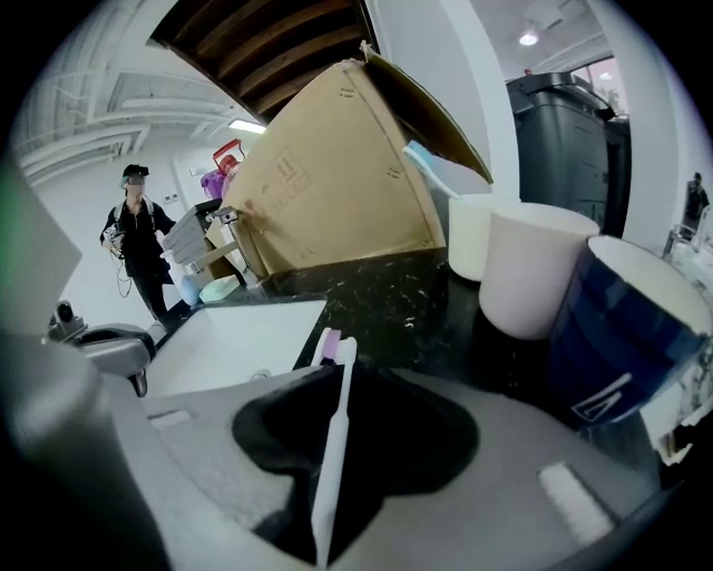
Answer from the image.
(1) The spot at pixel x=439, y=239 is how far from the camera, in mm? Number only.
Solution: 279
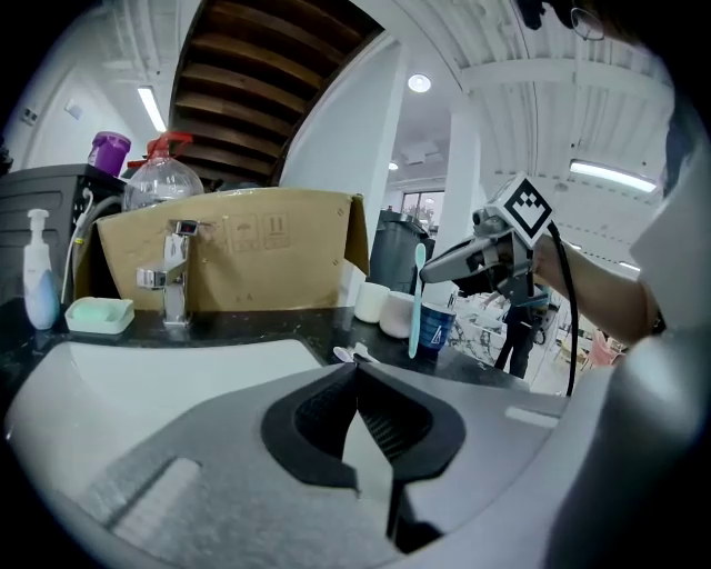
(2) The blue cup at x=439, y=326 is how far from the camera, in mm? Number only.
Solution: 296
